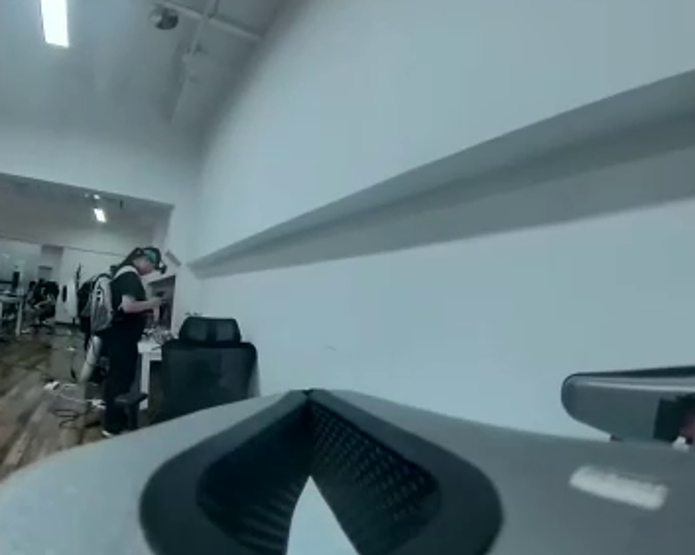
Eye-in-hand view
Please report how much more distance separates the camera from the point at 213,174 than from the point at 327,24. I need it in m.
1.14 meters behind.
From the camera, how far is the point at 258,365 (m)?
Somewhere near 1.57 meters.
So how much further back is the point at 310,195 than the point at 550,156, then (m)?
The point at 310,195 is 0.46 meters farther back.
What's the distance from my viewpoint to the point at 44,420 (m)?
Depth: 1.47 meters.
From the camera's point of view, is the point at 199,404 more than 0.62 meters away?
Yes.
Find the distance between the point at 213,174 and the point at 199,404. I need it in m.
That's roughly 1.80 meters.
